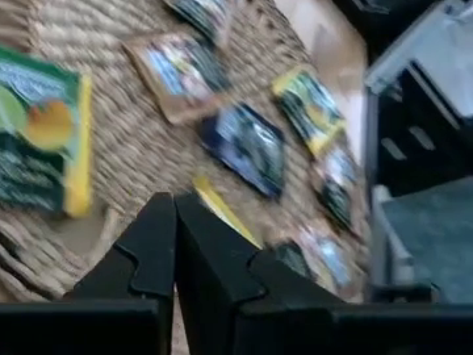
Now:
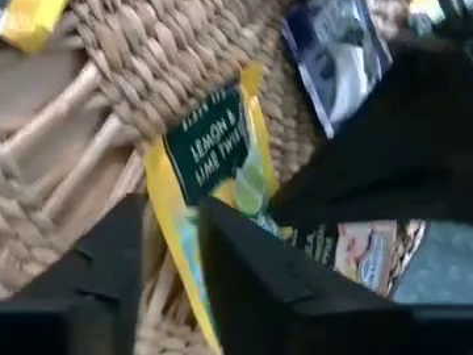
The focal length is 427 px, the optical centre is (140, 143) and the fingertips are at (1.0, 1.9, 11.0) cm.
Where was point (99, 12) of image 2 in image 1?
[105, 182]
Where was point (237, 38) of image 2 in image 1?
[180, 159]
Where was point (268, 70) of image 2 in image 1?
[205, 168]
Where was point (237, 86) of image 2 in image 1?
[195, 189]
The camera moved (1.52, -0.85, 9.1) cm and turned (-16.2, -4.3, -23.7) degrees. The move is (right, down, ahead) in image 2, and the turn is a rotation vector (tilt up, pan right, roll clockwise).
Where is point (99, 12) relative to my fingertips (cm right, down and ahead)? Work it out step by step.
Same point in image 1: (105, 182)
Lens distortion: small
Corrected for the turn = (105, 182) rotated by (16.2, 4.3, 23.7) degrees = (148, 53)
Shift in x = 148 - 99 = 49 px
Pixels from centre = 148 - 140 = 8 px
Depth = (focal length * move right - pixels from centre * move ahead) / shift = (427 * 1.52 - 8 * 9.1) / 49 = (649.04 - 72.8) / 49 = 576.24 / 49 = 11.8 cm
Right of the camera = (x - centre x) * depth / focal length = (99 - 140) * 11.8 / 427 = -1.1 cm
Down from the camera = (y - centre y) * depth / focal length = (12 - 143) * 11.8 / 427 = -3.6 cm
Offset = (right, down, depth) - fingertips = (-1.1, -3.6, 11.8) - (1.0, 1.9, 11.0) = (-2.1, -5.5, 0.8) cm
Between the fingers? no
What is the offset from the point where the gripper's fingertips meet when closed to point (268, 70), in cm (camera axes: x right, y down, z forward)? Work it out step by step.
Same point in image 1: (205, 168)
Lens distortion: small
Corrected for the turn = (205, 168) rotated by (16.2, 4.3, 23.7) degrees = (248, 80)
Shift in x = 248 - 268 = -20 px
Pixels from centre = 248 - 140 = 108 px
Depth = (focal length * move right - pixels from centre * move ahead) / shift = (427 * 1.52 - 108 * 9.1) / (-20) = (649.04 - 982.8) / (-20) = -333.76 / (-20) = 16.7 cm
Right of the camera = (x - centre x) * depth / focal length = (268 - 140) * 16.7 / 427 = 5.0 cm
Down from the camera = (y - centre y) * depth / focal length = (70 - 143) * 16.7 / 427 = -2.9 cm
Offset = (right, down, depth) - fingertips = (5.0, -2.9, 16.7) - (1.0, 1.9, 11.0) = (4.0, -4.8, 5.7) cm
Between the fingers? no
